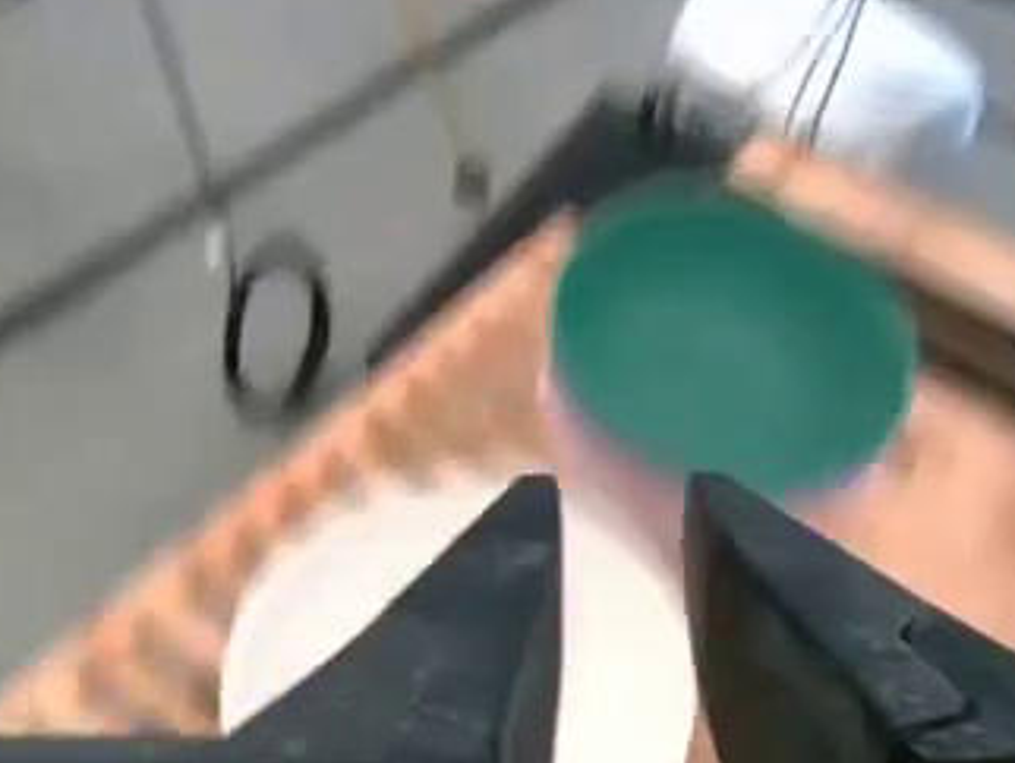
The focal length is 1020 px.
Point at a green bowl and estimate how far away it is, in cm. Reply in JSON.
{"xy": [732, 326], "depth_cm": 45.8}
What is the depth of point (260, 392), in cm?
171.6
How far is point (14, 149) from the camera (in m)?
2.121
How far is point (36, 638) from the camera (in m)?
1.435
